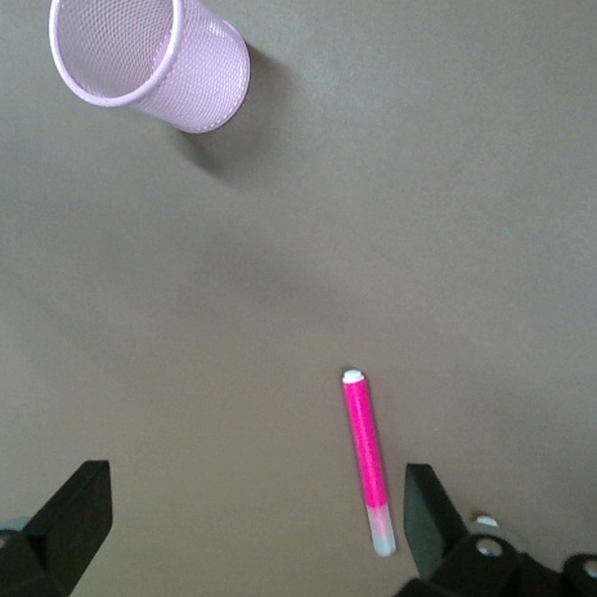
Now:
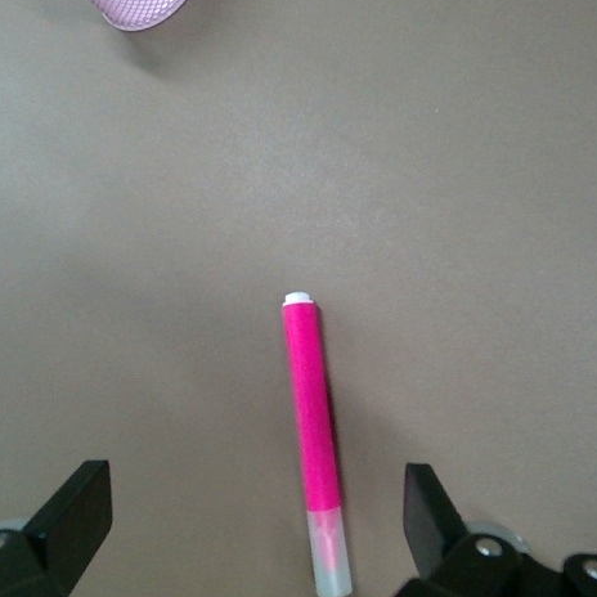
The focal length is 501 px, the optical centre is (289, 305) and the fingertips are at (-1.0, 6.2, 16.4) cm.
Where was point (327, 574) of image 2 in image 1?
[381, 541]
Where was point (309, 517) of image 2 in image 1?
[368, 509]
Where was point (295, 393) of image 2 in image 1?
[354, 437]
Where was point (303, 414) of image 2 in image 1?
[361, 452]
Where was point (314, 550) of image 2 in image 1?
[372, 527]
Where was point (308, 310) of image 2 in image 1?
[361, 384]
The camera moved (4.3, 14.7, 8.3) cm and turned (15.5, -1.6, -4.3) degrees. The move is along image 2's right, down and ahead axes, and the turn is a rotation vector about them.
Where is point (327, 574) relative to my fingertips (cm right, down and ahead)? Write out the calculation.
Match in image 1: (381, 541)
Lens distortion: small
Without the rotation = (381, 541) rotated by (-15.5, 1.6, 4.3) degrees = (388, 747)
Shift in y = 747 − 574 = 173 px
Pixels from centre = 747 − 305 = 442 px
Depth = (focal length × move down − pixels from centre × move ahead) ÷ shift = (501 × 14.7 − 442 × 8.3) ÷ 173 = (7364.7 − 3668.6) ÷ 173 = 3696.1 ÷ 173 = 21.4 cm
Right of the camera ≈ 1.6 cm
Down from the camera ≈ 11.7 cm
From the fingertips = (right, down, depth) − fingertips = (1.6, 11.7, 21.4) − (-1.0, 6.2, 16.4) = (2.6, 5.5, 5.0) cm
Between the fingers? no
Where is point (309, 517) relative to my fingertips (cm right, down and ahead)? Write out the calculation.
Match in image 1: (368, 509)
Lens distortion: small
Without the rotation = (368, 509) rotated by (-15.5, 1.6, 4.3) degrees = (373, 701)
Shift in y = 701 − 517 = 184 px
Pixels from centre = 701 − 305 = 396 px
Depth = (focal length × move down − pixels from centre × move ahead) ÷ shift = (501 × 14.7 − 396 × 8.3) ÷ 184 = (7364.7 − 3286.8) ÷ 184 = 4077.9 ÷ 184 = 22.2 cm
Right of the camera = (x − centre x) × depth ÷ focal length = (309 − 289) × 22.2 ÷ 501 = 0.9 cm
Down from the camera = (y − centre y) × depth ÷ focal length = (517 − 305) × 22.2 ÷ 501 = 9.4 cm
From the fingertips = (right, down, depth) − fingertips = (0.9, 9.4, 22.2) − (-1.0, 6.2, 16.4) = (1.9, 3.2, 5.8) cm
Between the fingers? no
